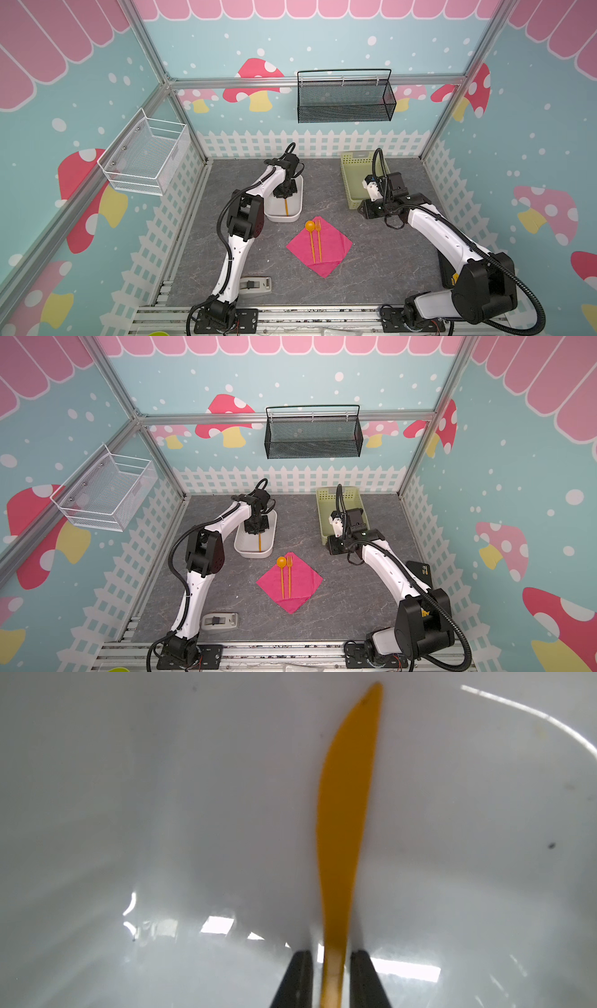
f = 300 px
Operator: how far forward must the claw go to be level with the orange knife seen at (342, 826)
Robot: About 1.2 centimetres.
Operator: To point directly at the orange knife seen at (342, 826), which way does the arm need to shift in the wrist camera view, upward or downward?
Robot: Up.
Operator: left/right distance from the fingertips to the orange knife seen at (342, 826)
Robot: Right by 0.5 centimetres.
